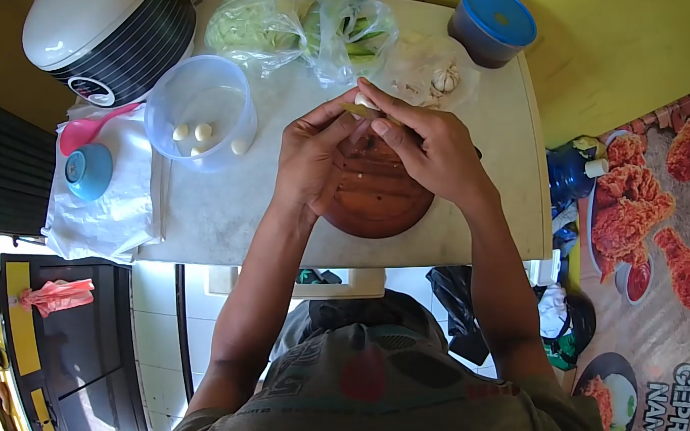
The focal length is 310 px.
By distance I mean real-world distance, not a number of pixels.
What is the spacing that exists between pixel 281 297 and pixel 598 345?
1617 millimetres

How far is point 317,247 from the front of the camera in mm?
444

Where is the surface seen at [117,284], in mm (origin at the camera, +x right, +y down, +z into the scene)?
(-1003, 307, 1079)

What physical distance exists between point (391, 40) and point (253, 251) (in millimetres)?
376

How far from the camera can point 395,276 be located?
140.1cm

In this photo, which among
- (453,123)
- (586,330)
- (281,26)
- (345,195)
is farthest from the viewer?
(586,330)

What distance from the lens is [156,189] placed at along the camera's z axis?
0.420m

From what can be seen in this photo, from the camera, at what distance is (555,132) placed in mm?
1183

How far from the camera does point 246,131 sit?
16.96 inches

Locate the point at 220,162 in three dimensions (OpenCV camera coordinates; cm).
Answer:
(-18.5, -7.9, 43.2)

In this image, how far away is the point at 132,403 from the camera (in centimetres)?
100.9

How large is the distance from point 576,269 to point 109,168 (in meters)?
1.901

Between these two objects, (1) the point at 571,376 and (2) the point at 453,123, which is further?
(1) the point at 571,376

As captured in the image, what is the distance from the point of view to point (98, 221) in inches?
15.71

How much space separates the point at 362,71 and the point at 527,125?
1.076 feet

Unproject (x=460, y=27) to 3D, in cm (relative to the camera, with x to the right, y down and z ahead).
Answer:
(20.9, -33.8, 45.7)

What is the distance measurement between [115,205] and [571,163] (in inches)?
66.56

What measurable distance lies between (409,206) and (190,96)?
1.267 ft

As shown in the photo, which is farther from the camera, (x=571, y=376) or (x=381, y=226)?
(x=571, y=376)

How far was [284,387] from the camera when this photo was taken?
9.35 inches

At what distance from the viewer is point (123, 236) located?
1.289ft

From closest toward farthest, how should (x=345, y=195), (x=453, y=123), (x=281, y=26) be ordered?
(x=453, y=123), (x=281, y=26), (x=345, y=195)
